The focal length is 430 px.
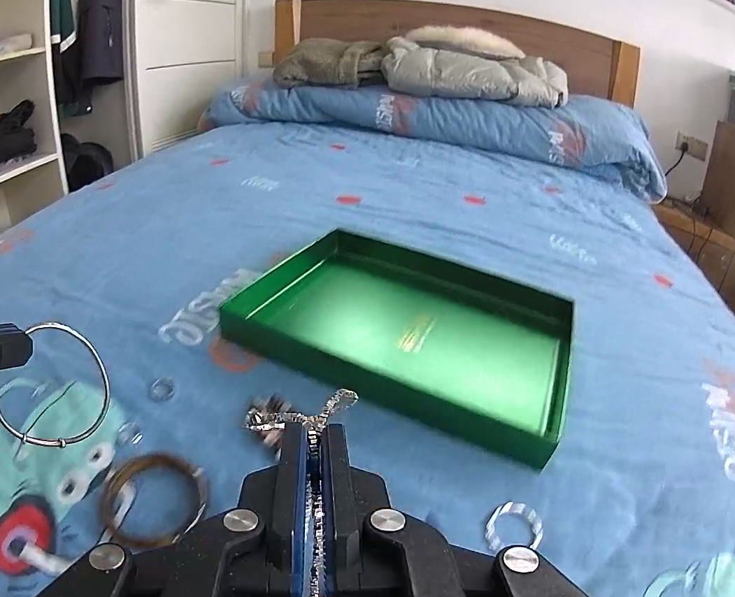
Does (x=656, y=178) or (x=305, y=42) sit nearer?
(x=656, y=178)

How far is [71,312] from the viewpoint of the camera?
39.4 cm

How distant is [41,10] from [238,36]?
3.511 feet

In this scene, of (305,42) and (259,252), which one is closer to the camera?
(259,252)

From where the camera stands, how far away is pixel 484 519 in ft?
0.819

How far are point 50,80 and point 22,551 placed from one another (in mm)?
1394

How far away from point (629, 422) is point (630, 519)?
0.349 ft

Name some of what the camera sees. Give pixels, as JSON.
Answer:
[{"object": "thin silver bangle", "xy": [52, 384]}]

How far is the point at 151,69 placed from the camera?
130.5 cm

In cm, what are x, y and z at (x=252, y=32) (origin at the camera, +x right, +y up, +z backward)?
(-51.2, 130.1, -174.9)

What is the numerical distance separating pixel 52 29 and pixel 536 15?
5.822 ft

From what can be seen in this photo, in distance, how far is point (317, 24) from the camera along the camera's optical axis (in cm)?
162.1

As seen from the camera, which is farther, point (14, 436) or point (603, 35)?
point (603, 35)

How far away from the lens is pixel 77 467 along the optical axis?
24.5 centimetres

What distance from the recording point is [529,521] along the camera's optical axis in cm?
24.8

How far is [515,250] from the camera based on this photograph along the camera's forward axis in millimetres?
623

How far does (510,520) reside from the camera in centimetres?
24.9

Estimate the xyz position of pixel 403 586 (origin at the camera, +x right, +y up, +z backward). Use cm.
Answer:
(0.7, -4.7, -6.0)
